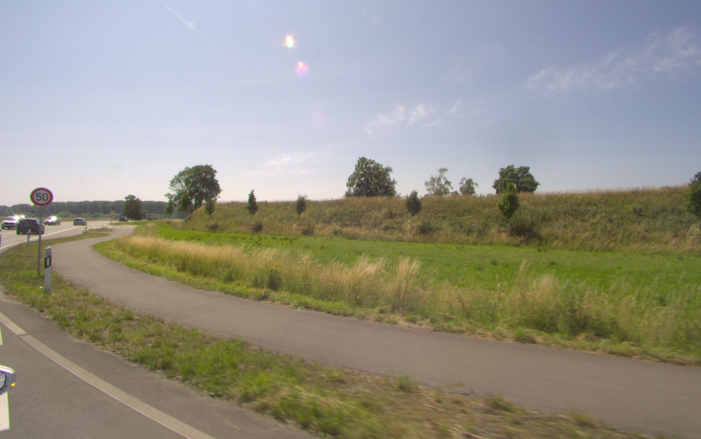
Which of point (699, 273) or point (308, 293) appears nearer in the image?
point (308, 293)

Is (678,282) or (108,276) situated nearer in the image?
(108,276)

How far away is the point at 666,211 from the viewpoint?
37.8m

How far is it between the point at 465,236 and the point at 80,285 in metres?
39.3

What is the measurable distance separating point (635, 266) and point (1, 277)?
30596mm

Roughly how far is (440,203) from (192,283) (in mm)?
43972

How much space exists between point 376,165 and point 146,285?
208ft

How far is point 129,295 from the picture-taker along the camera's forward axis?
9591 millimetres

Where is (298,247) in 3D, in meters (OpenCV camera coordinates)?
(-4.87, 2.53, 35.17)

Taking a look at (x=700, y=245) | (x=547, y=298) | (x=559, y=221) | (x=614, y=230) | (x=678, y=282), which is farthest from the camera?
(x=559, y=221)

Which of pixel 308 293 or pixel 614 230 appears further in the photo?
pixel 614 230

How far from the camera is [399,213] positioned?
5280 cm

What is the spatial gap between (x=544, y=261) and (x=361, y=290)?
21.6m

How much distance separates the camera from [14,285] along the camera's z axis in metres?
9.28

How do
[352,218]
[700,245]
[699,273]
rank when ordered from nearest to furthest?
[699,273] → [700,245] → [352,218]

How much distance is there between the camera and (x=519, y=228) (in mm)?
42064

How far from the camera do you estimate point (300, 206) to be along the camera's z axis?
188 ft

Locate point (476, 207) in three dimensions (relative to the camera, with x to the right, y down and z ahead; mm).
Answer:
(15984, -1436, 48196)

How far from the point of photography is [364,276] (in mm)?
9282

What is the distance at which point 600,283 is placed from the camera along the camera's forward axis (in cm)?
1679

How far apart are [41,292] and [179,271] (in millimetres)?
6951

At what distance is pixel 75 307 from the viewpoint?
24.6 feet

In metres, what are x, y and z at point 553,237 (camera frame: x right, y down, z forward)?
(21.19, 1.83, 39.44)
